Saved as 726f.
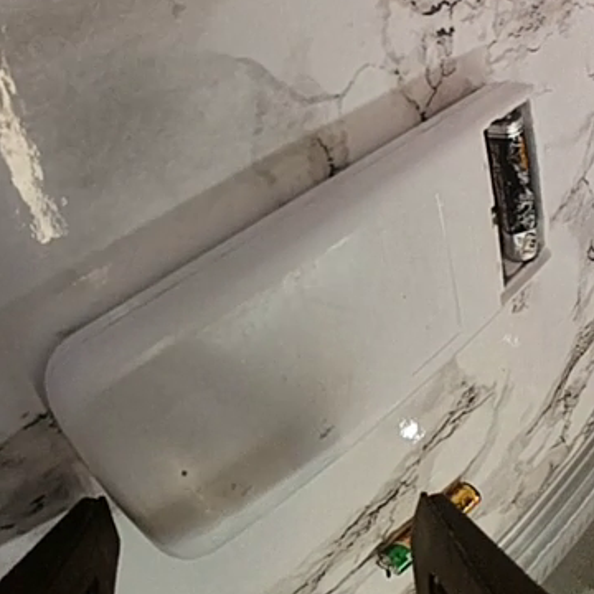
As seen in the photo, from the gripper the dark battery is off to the right.
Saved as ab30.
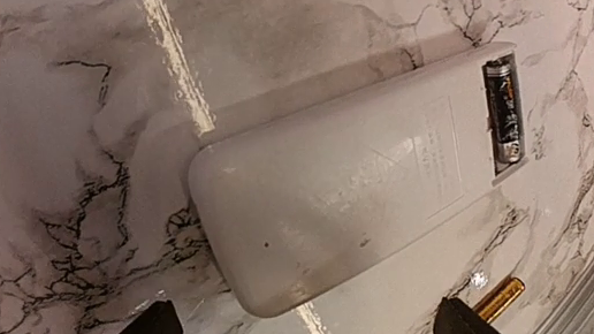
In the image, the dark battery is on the right.
